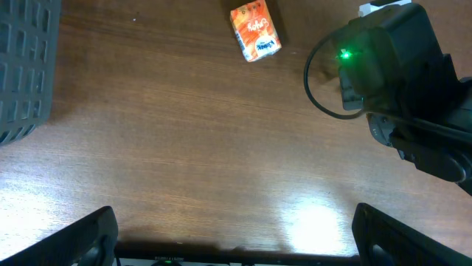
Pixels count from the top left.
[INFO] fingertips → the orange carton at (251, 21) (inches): 12.3
